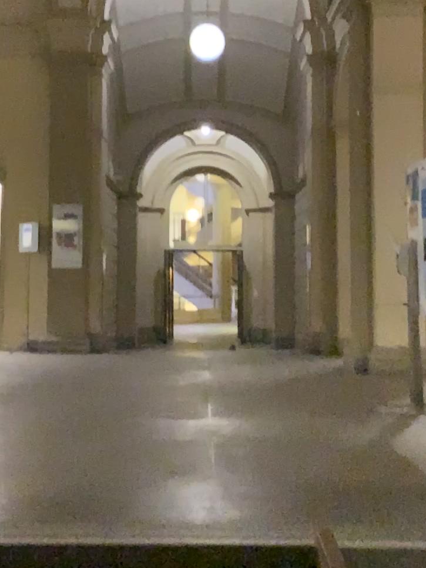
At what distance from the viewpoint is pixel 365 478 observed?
502 centimetres

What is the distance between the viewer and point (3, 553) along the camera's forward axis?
3.74m

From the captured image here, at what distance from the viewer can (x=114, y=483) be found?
4.86 metres

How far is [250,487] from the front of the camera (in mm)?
4850
